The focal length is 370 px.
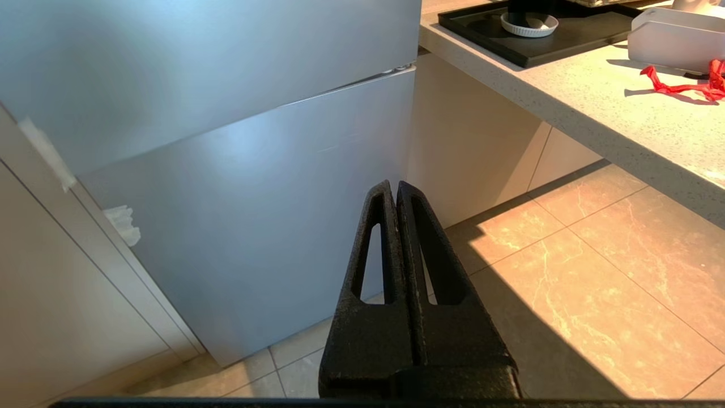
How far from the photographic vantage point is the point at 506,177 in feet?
4.298

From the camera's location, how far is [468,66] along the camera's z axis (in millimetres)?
663

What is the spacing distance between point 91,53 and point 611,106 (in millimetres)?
698

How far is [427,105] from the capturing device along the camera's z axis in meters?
0.906

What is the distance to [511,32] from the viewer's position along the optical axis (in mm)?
680

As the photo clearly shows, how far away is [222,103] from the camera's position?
59.7cm

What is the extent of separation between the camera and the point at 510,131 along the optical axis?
45.01 inches

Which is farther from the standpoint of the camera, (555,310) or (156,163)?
(555,310)

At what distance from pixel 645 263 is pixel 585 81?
44.47 inches

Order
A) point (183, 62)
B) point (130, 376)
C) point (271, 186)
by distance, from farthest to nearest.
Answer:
point (130, 376), point (271, 186), point (183, 62)

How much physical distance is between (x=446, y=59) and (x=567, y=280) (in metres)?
0.989

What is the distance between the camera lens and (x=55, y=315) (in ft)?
2.656

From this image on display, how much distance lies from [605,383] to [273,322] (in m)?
0.987

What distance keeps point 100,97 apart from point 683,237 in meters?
1.871

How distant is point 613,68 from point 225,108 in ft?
2.072

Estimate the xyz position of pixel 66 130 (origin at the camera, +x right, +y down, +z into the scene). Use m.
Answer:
(-0.421, -0.103, 0.517)

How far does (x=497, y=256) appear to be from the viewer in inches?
54.28

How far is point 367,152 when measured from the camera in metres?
0.816

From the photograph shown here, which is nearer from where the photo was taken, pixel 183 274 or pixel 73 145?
pixel 73 145

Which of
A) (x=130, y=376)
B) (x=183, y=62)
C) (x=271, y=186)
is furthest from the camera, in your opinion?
(x=130, y=376)

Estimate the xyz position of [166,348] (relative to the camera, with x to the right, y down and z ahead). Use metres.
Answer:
(-0.570, 0.420, 1.052)

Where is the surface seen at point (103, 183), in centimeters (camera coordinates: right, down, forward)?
(-42.0, -3.1, 58.9)
